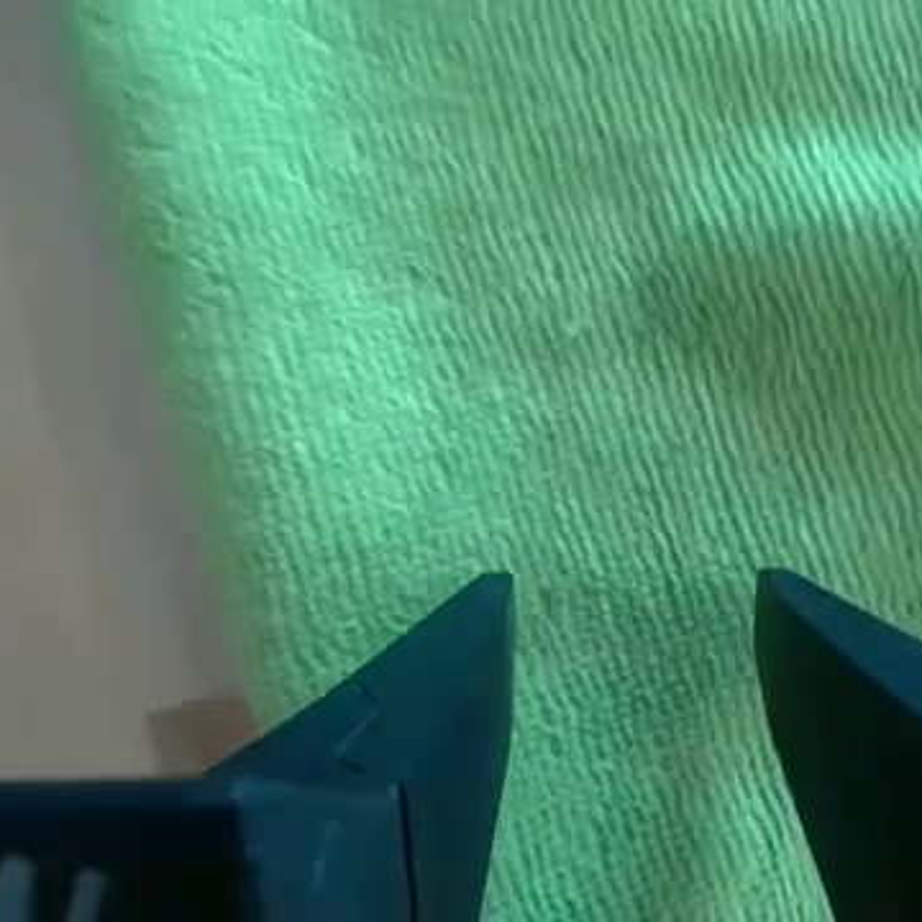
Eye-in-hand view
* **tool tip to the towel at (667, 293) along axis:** 1.2 in
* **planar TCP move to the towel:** 0.2 in right, 1.4 in up
